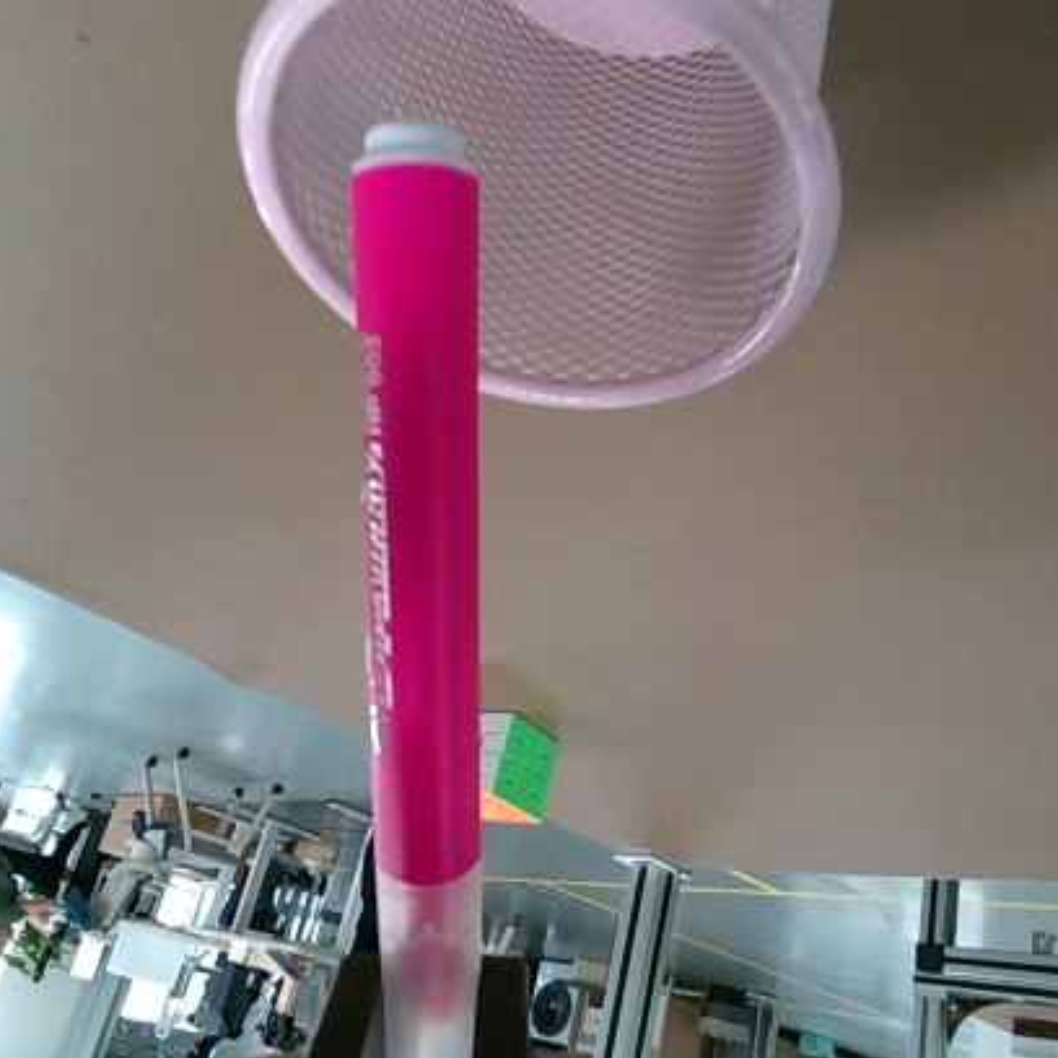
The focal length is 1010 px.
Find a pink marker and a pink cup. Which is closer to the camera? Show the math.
Pink marker: at (413, 543), depth: about 11.6 cm
Pink cup: at (693, 338), depth: about 17.3 cm
Depths: 11.6 < 17.3
Closer: pink marker
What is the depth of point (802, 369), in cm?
30.4
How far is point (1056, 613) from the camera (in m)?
0.40
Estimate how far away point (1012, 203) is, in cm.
23.6
